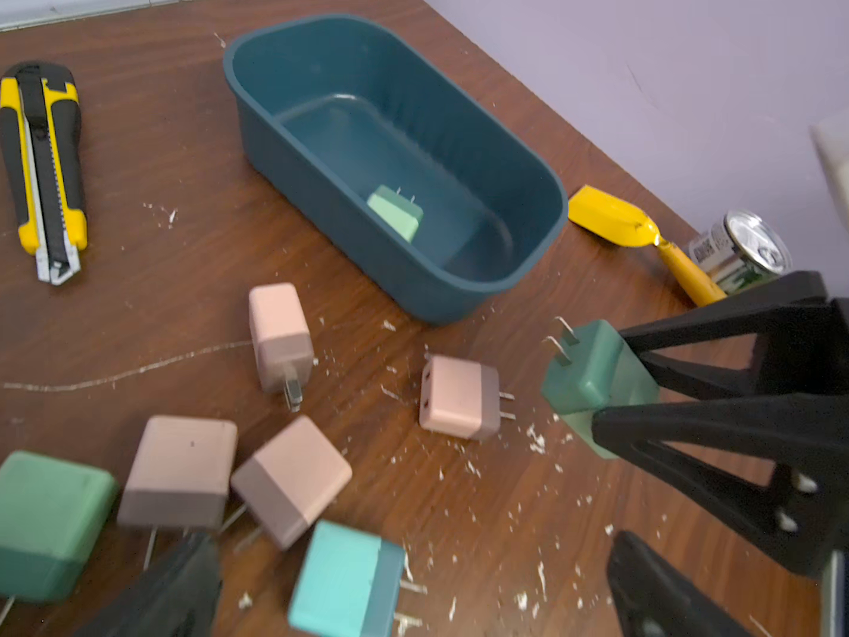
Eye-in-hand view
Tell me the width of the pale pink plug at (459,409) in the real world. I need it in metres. 0.049
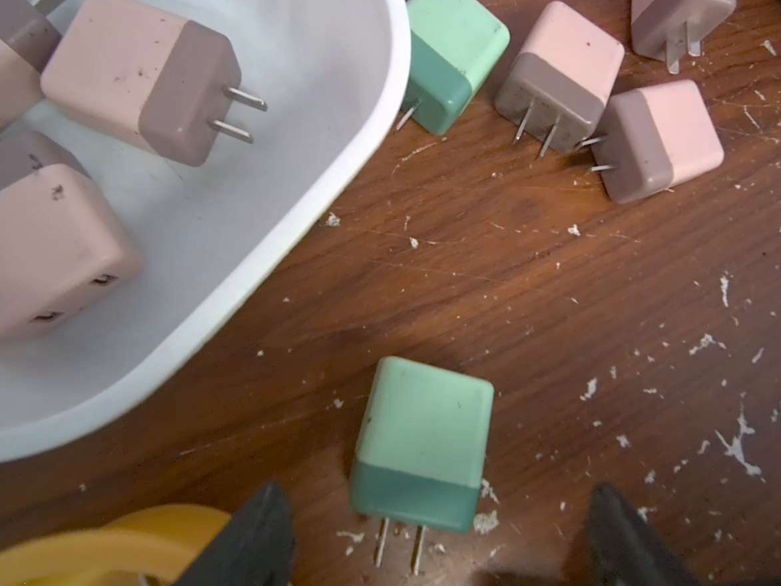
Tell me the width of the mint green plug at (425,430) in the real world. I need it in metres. 0.041
